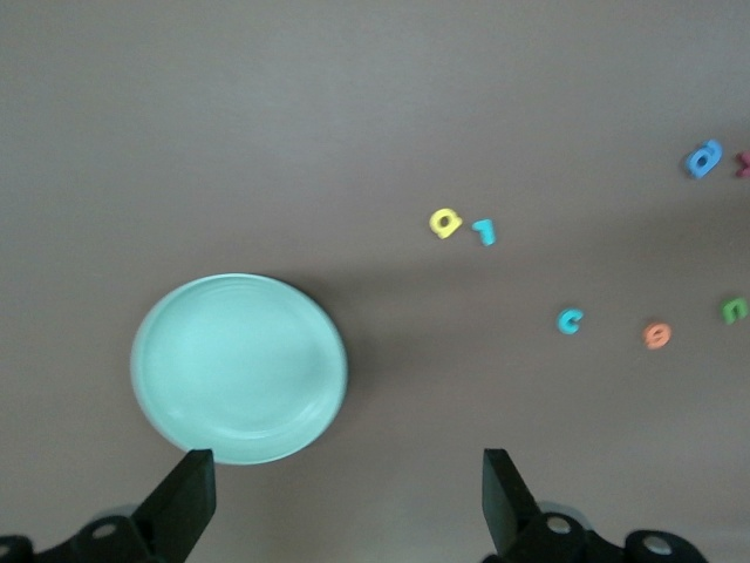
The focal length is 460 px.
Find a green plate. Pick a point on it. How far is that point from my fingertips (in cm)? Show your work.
Where the fingertips would meet: at (350, 458), depth ≈ 16.4 cm
Green plate: at (238, 358), depth ≈ 45.2 cm
Ahead = object depth - fingertip depth = 45.2 - 16.4 = 28.8 cm
Right of the fingertips ≈ -12.9 cm
Down from the fingertips ≈ 0.9 cm
Total distance = √(ahead² + right² + down²) = √(28.8² + (-12.9)² + 0.9²) = 31.6 cm
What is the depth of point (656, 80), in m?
0.42
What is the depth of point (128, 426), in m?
0.46
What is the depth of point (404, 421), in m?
0.49
